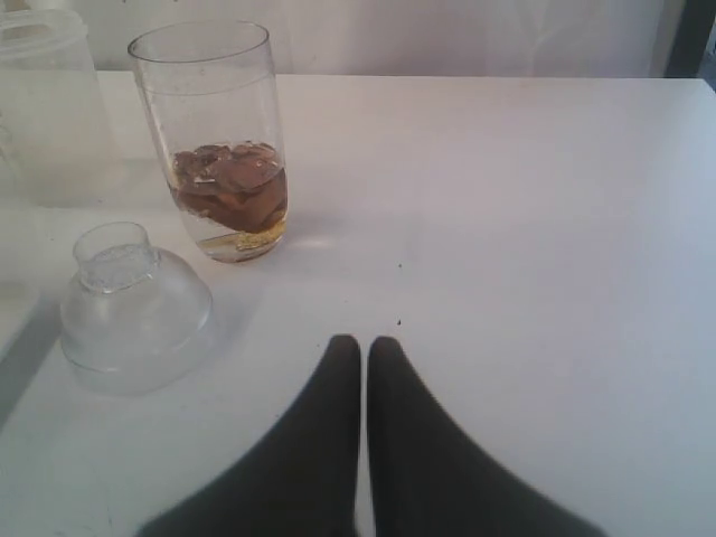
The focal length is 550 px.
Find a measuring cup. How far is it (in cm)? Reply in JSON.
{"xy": [218, 139], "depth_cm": 34.3}
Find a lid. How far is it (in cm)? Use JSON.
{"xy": [135, 308], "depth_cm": 30.6}
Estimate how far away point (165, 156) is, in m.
0.362
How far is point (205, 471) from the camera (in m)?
0.278
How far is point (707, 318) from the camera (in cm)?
34.6
